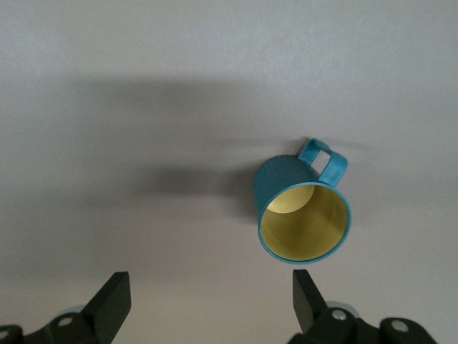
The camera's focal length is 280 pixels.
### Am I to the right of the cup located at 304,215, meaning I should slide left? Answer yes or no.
No.

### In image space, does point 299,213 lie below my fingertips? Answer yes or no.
No.

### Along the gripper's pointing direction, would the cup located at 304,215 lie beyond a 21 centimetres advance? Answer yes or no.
No.

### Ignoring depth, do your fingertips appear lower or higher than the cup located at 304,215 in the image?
Lower.

